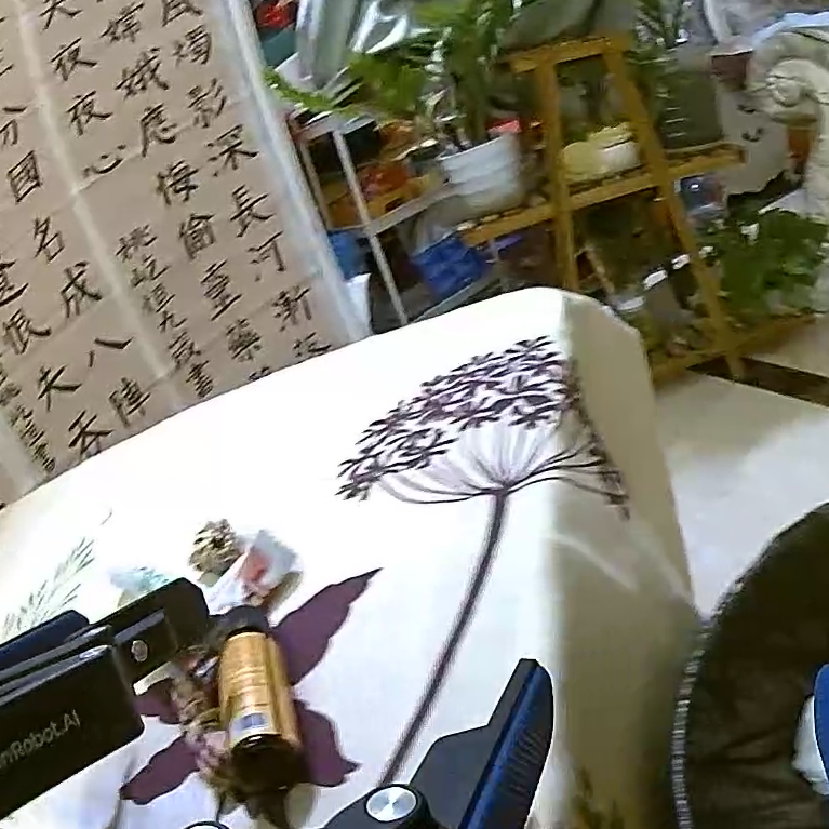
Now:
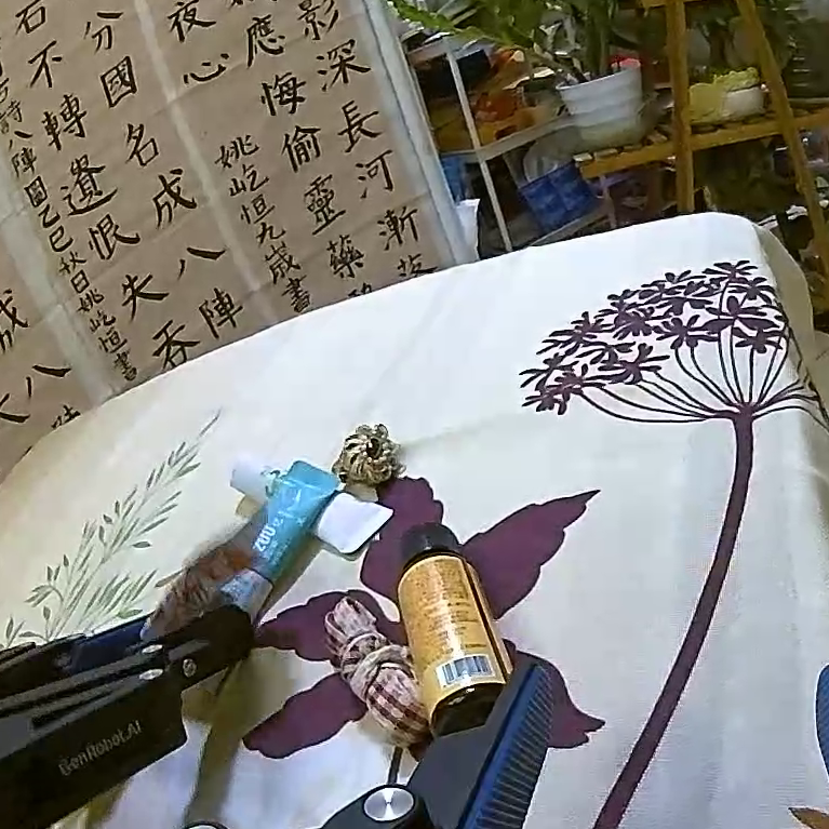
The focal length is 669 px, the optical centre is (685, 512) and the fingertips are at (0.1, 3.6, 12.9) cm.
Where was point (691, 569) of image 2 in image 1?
[440, 633]
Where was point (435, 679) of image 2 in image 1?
[233, 732]
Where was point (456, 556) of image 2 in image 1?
[261, 632]
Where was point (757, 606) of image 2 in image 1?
[491, 663]
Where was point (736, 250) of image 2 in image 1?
[539, 326]
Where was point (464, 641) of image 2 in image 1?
[255, 701]
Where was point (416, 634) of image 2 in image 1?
[225, 697]
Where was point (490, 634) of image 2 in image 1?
[275, 695]
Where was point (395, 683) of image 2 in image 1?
[214, 738]
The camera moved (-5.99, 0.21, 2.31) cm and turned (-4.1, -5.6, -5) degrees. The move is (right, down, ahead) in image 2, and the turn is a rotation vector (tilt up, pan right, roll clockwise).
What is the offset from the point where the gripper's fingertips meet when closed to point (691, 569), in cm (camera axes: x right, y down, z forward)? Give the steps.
In image 1: (440, 633)
Lens distortion: too large to triangulate
Depth ~ 17.8 cm
Right of the camera = (x - centre x) * depth / focal length = (691 - 685) * 17.8 / 669 = 0.2 cm
Down from the camera = (y - centre y) * depth / focal length = (569 - 512) * 17.8 / 669 = 1.5 cm
From the fingertips = (right, down, depth) - fingertips = (0.2, 1.5, 17.8) - (0.1, 3.6, 12.9) = (0.1, -2.1, 4.9) cm
If I closed now, would that point be between the fingertips? no
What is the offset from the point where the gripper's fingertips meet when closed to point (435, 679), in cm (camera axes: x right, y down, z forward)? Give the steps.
In image 1: (233, 732)
Lens distortion: too large to triangulate
Depth ~ 13.9 cm
Right of the camera ~ -5.6 cm
Down from the camera ~ 3.7 cm
From the fingertips = (right, down, depth) - fingertips = (-5.6, 3.7, 13.9) - (0.1, 3.6, 12.9) = (-5.7, 0.1, 1.0) cm
If I closed now, would that point be between the fingertips? no
